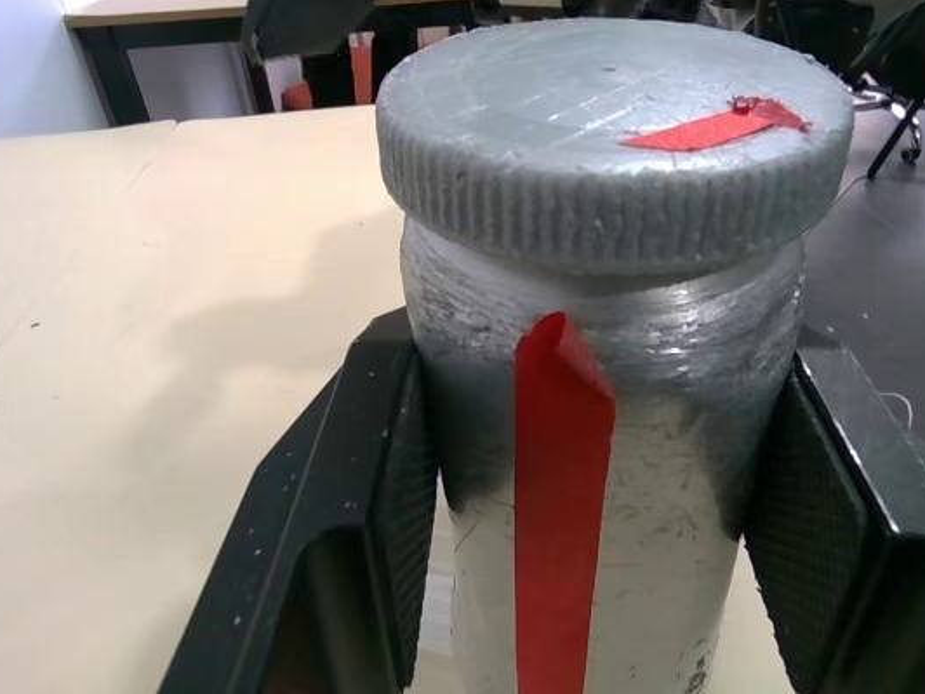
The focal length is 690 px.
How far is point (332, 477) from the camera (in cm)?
6.2
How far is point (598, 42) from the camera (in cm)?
8.4
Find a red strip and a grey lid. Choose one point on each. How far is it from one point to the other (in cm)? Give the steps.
Red strip: at (564, 397), depth ≈ 6.2 cm
Grey lid: at (506, 120), depth ≈ 6.3 cm
Difference in the image plane ≈ 2.6 cm
Depth difference = 6.3 - 6.2 = 0.1 cm
Straight-line distance = √(difference in the image plane² + depth difference²) = √(2.6² + 0.1²) = 2.6 cm
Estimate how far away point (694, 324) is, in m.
0.063
